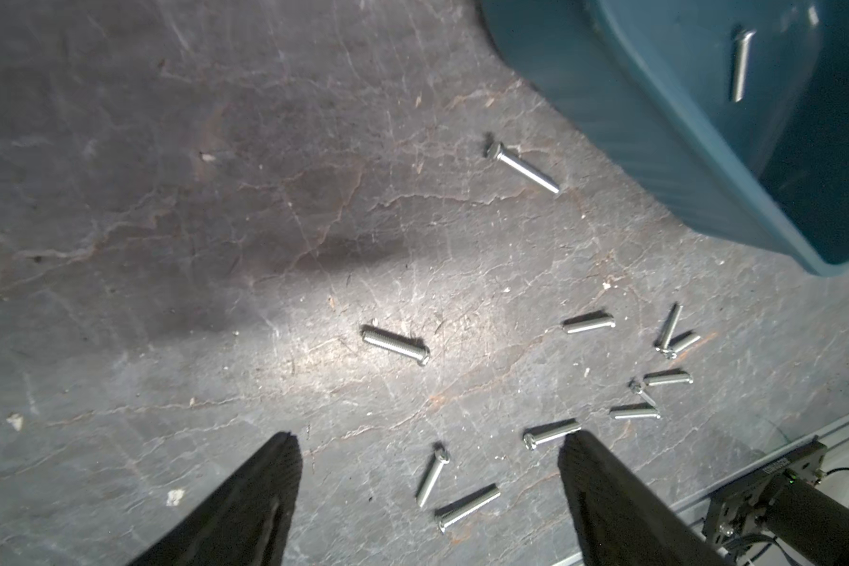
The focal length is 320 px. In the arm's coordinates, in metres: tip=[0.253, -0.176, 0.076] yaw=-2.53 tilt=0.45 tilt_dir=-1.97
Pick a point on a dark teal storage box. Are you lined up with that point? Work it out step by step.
Dark teal storage box: pixel (763, 170)
Where the gripper would land: (377, 357)
Gap right in the picture ~ 0.249 m
Gap up in the picture ~ 0.082 m
Picture right, in the arm's axes = (cos(yaw), sin(yaw)) = (cos(-2.53), sin(-2.53)) = (-0.819, -0.574)
Picture up, in the arm's axes = (-sin(yaw), cos(yaw)) = (0.574, -0.819)
Move = gap right * picture right + gap up * picture up = 0.249 * (-0.819, -0.574) + 0.082 * (0.574, -0.819) = (-0.157, -0.210) m
Goal = tip + move = (0.253, -0.176) + (-0.157, -0.210) = (0.096, -0.386) m
Length of the move = sqrt((-0.157)**2 + (-0.210)**2) = 0.262 m
Lined up (within 0.02 m)? 0.262 >= 0.02, so no
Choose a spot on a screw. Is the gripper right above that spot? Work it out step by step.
Screw: pixel (496, 152)
Where the gripper would land: (377, 357)
Gap right in the picture ~ 0.053 m
Gap up in the picture ~ 0.085 m
Picture right, in the arm's axes = (cos(yaw), sin(yaw)) = (cos(-2.53), sin(-2.53)) = (-0.819, -0.574)
Picture up, in the arm's axes = (-sin(yaw), cos(yaw)) = (0.574, -0.819)
Move = gap right * picture right + gap up * picture up = 0.053 * (-0.819, -0.574) + 0.085 * (0.574, -0.819) = (0.005, -0.100) m
Goal = tip + move = (0.253, -0.176) + (0.005, -0.100) = (0.258, -0.276) m
Length of the move = sqrt(0.005**2 + (-0.100)**2) = 0.100 m
Lined up (within 0.02 m)? 0.100 >= 0.02, so no
